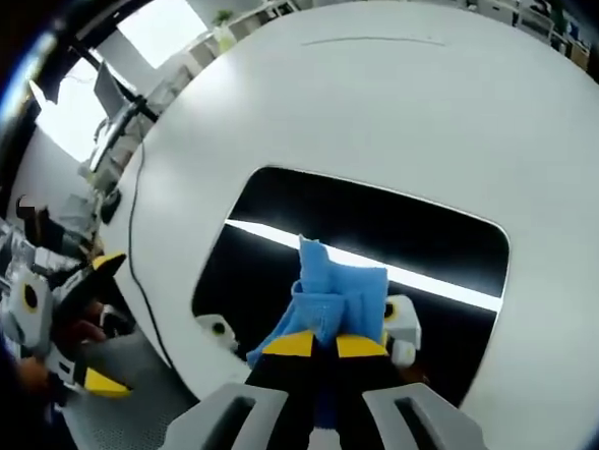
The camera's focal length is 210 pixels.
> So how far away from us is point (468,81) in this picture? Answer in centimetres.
approximately 16.4 cm
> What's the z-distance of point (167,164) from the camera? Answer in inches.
approximately 12.8 in
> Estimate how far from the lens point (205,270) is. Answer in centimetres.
approximately 18.7 cm
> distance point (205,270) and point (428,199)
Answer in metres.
approximately 0.201 m
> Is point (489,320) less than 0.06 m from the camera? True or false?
false
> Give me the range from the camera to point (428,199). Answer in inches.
approximately 5.4 in
